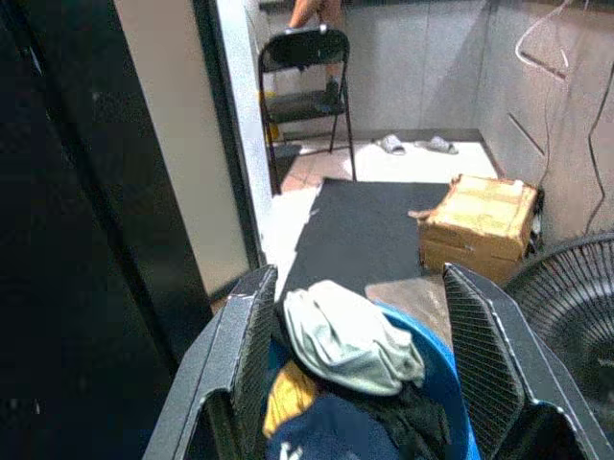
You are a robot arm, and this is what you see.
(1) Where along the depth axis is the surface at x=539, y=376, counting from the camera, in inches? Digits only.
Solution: 2.7
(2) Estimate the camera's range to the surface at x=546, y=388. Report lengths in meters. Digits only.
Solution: 0.066
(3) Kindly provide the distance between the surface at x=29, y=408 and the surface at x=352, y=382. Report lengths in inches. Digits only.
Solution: 13.3
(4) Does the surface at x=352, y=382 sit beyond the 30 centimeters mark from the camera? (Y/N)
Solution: Y
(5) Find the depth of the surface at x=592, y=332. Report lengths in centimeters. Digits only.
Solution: 48.7
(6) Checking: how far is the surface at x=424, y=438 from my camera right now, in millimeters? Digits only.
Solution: 465
